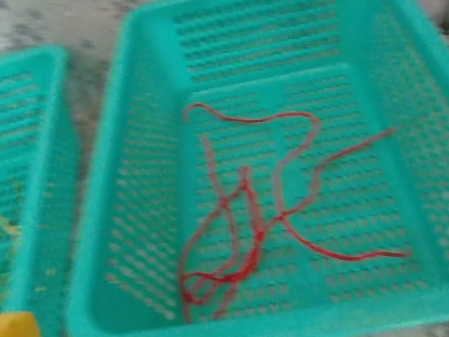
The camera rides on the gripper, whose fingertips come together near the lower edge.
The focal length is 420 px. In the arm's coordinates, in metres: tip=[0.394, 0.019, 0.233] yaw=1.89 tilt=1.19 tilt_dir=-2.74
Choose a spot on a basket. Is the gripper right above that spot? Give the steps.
Basket: at (329, 326)
Going straight down, the gripper lands: below the picture
Gap right in the picture ≈ 0.017 m
Gap up in the picture ≈ 0.042 m
Picture right, in the arm's axes = (cos(yaw), sin(yaw)) = (cos(1.89), sin(1.89)) = (-0.314, 0.949)
Picture up, in the arm's axes = (-sin(yaw), cos(yaw)) = (-0.949, -0.314)
Move = gap right × picture right + gap up × picture up = 0.017 × (-0.314, 0.949) + 0.042 × (-0.949, -0.314) = (-0.045, 0.003) m
Goal = tip + move = (0.394, 0.019) + (-0.045, 0.003) = (0.349, 0.022) m
Length of the move = √((-0.045)² + 0.003²) = 0.045 m
Lined up (within 0.02 m)? 0.045 ≥ 0.02, so no
